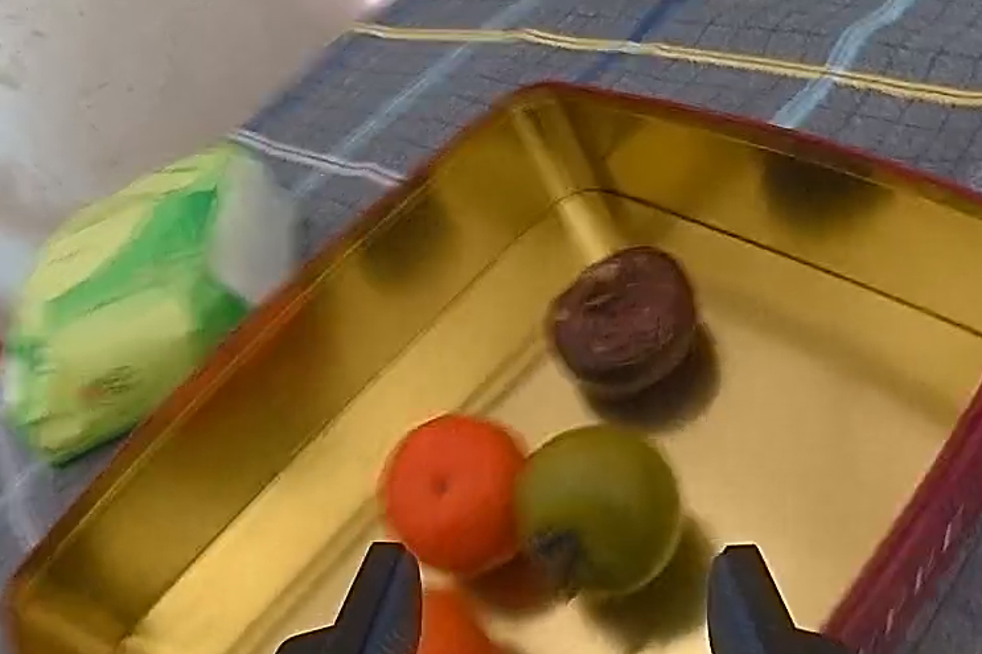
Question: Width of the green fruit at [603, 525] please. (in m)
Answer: Approximately 0.035 m

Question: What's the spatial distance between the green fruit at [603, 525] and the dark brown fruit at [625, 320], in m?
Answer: Approximately 0.064 m

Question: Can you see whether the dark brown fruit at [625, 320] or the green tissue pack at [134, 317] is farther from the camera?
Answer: The green tissue pack

